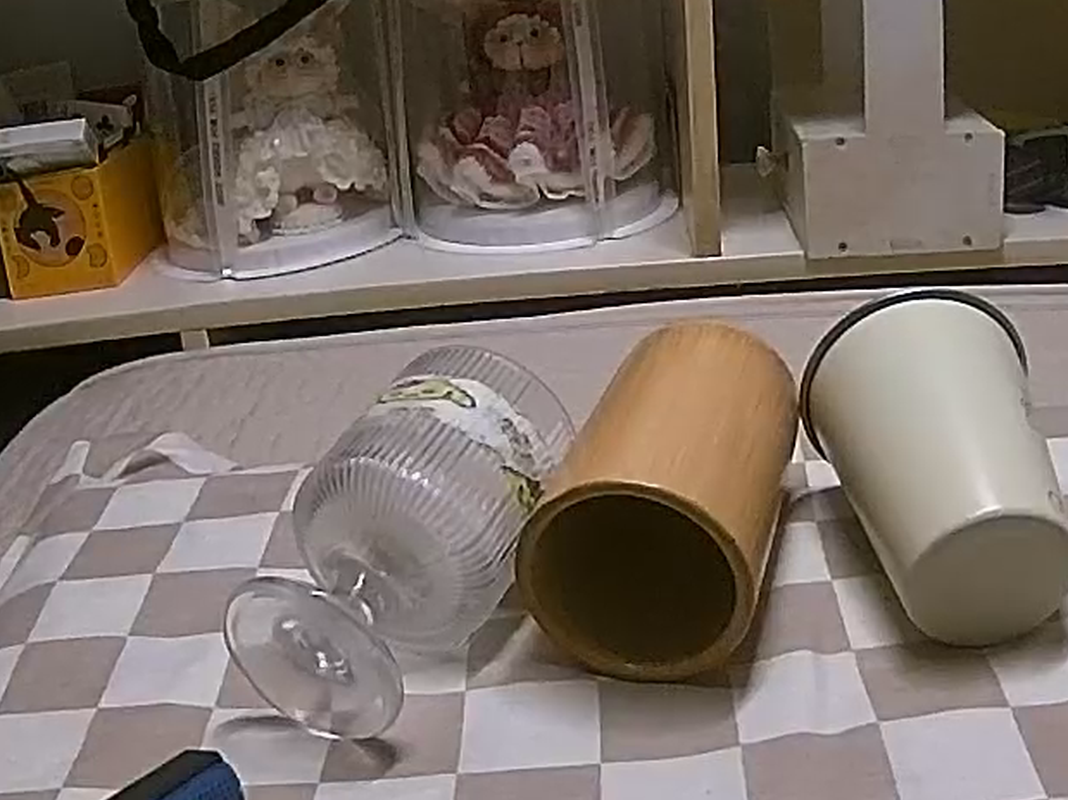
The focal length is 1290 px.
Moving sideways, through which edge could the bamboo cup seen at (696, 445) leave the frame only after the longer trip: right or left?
left
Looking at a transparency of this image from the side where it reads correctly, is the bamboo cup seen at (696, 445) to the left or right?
right
